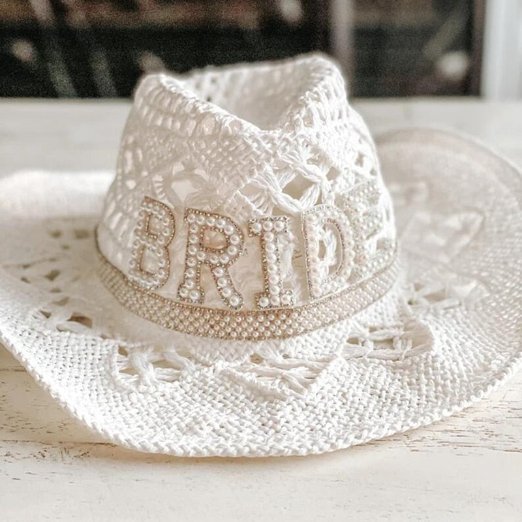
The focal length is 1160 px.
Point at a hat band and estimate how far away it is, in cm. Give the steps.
Location: (246, 318)
Edge pixels: (126, 308), (390, 287)
Size in pixels = √((390 - 126)² + (308 - 287)²) = 265 px
Actual size ≈ 15.8 cm
Distance from the camera = focal length · actual size / size in pixels = 1160 · 15.8 / 265 = 69.2 cm
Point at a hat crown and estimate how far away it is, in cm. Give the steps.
Location: (246, 188)
Edge pixels: (108, 194), (382, 186)
Size in pixels = √((382 - 108)² + (194 - 186)²) = 274 px
Actual size ≈ 16.2 cm
Distance from the camera = focal length · actual size / size in pixels = 1160 · 16.2 / 274 = 68.6 cm
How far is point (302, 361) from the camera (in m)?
0.679
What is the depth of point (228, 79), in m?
0.826
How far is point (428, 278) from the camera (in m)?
0.766
